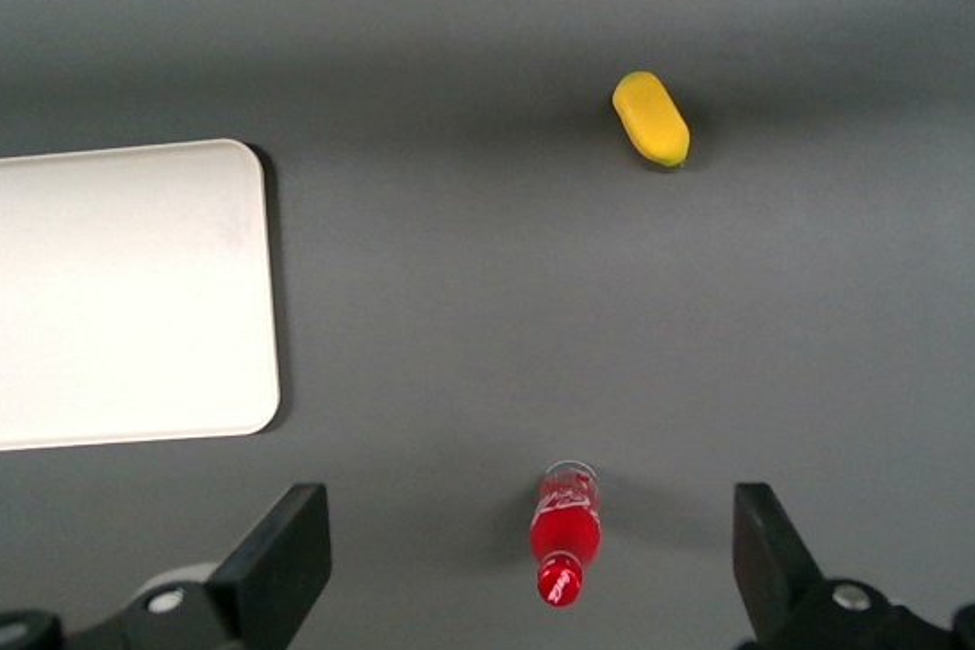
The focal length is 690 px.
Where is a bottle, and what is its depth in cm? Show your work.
Location: (565, 525)
Edges: (531, 533), (599, 533)
Size in pixels = 599 - 531 = 68 px
Physical size ≈ 4.9 cm
Distance = focal length * physical size / size in pixels = 690 * 4.9 / 68 = 49.7 cm
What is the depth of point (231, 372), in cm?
62.2
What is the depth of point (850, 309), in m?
0.603
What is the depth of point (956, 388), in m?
0.599
